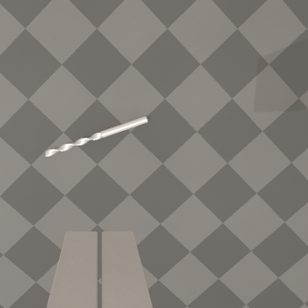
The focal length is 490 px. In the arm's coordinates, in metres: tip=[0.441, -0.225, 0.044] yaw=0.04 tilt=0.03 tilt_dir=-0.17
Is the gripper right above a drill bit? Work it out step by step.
Drill bit: at (99, 135)
Where the gripper would land: (93, 144)
Offset right in the image ≈ 0.003 m
Offset up in the image ≈ 0.005 m
Image right, in the arm's axes = (cos(yaw), sin(yaw)) = (cos(0.04), sin(0.04)) = (0.999, 0.040)
Image up, in the arm's axes = (-sin(yaw), cos(yaw)) = (-0.040, 0.999)
Move = offset right × image right + offset up × image up = 0.003 × (0.999, 0.040) + 0.005 × (-0.040, 0.999) = (0.003, 0.005) m
Target = tip + move = (0.441, -0.225) + (0.003, 0.005) = (0.444, -0.220) m
Length of the move = √(0.003² + 0.005²) = 0.006 m
Lined up (within 0.02 m)? 0.006 < 0.02, so yes
